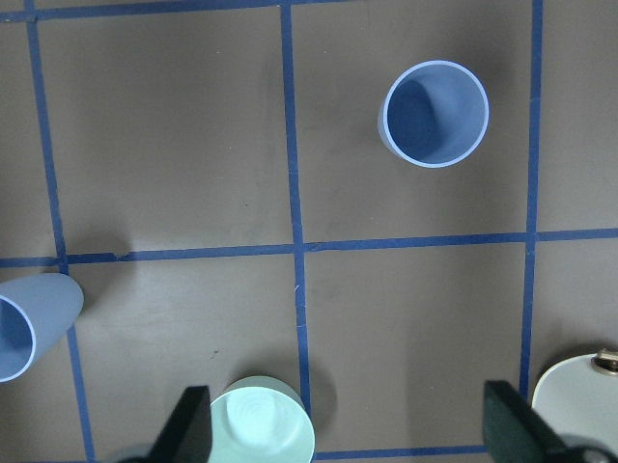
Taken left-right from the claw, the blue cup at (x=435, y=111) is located 4.0 inches to the right.
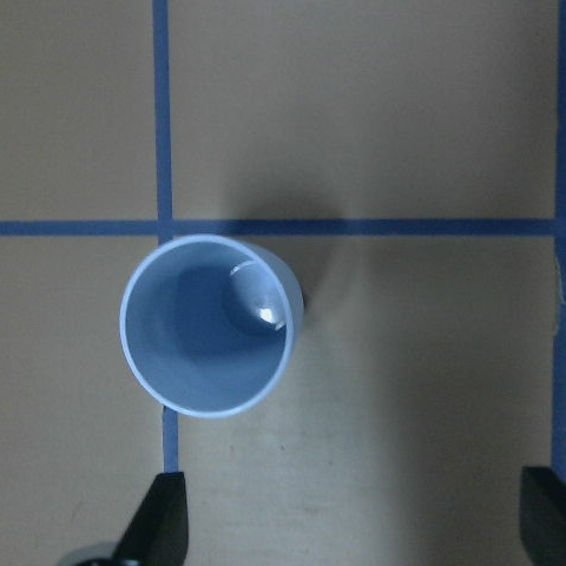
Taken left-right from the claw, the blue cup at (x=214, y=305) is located 2.8 inches to the left.
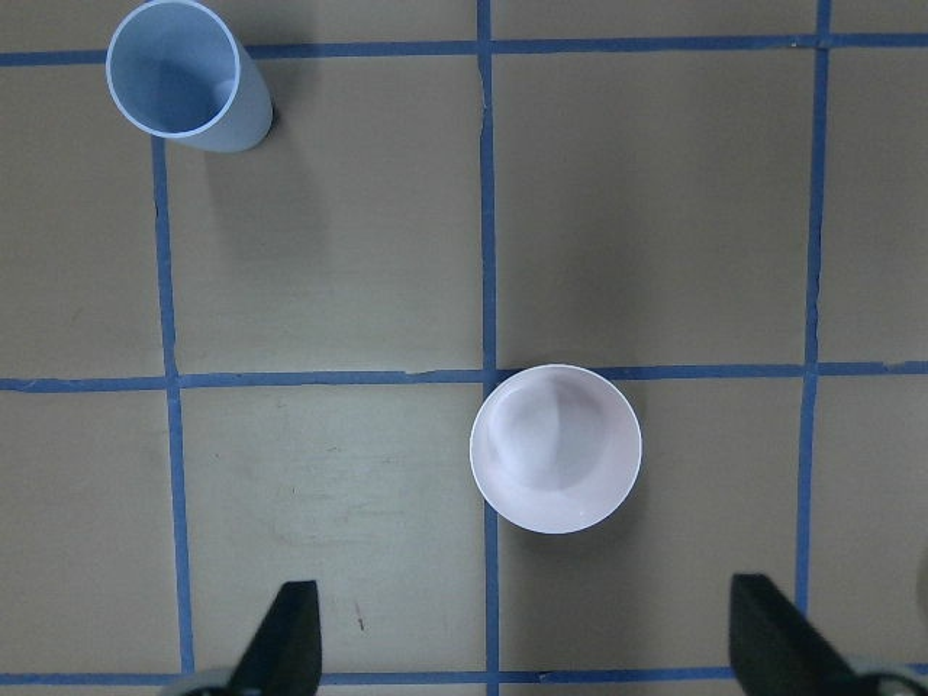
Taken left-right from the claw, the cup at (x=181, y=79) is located 8.3 inches to the left.
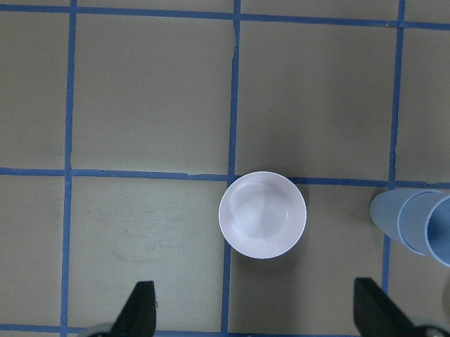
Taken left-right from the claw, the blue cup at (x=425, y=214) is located 7.7 inches to the right.
